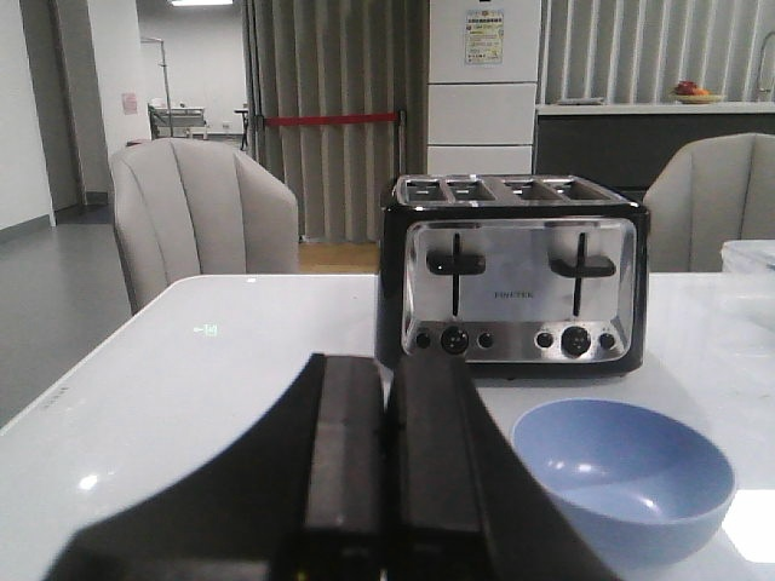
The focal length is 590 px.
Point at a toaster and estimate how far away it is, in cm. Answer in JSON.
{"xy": [515, 275], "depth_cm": 56.2}
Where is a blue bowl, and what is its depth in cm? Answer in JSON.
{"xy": [638, 483], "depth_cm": 42.1}
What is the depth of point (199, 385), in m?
0.590
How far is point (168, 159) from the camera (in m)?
1.501
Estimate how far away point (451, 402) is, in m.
0.098
